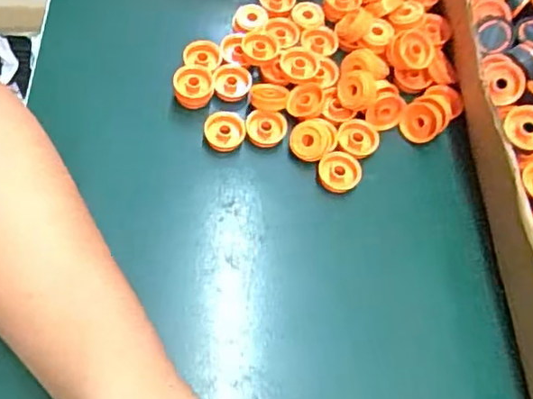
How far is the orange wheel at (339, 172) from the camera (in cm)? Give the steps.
Endpoints: (316, 172), (362, 172)
Actual size ≈ 2.8 cm
Size in pixels = 362 - 316 = 46 px
Focal length ≈ 580 px
Depth = focal length · actual size / size in pixels = 580 · 2.8 / 46 = 35.3 cm
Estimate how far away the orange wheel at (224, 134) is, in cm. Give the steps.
Endpoints: (203, 132), (245, 132)
Actual size ≈ 2.7 cm
Size in pixels = 245 - 203 = 42 px
Depth = focal length · actual size / size in pixels = 580 · 2.7 / 42 = 37.3 cm
